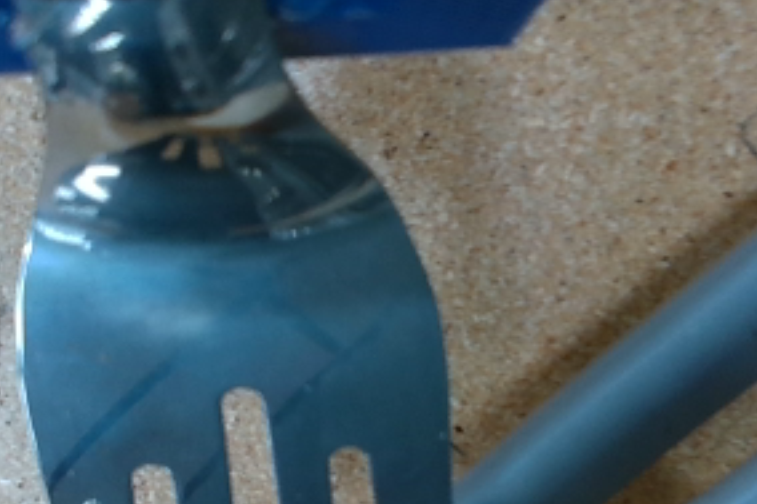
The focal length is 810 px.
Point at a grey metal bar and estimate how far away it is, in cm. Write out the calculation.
Location: (697, 356)
Edges: (575, 381), (648, 463)
Size in pixels = sqrt((648 - 575)^2 + (463 - 381)^2) = 110 px
Actual size ≈ 2.0 cm
Depth = focal length * actual size / size in pixels = 810 * 2.0 / 110 = 14.7 cm
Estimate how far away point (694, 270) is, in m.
0.165
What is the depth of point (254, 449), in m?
0.183
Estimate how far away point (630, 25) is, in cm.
15.2
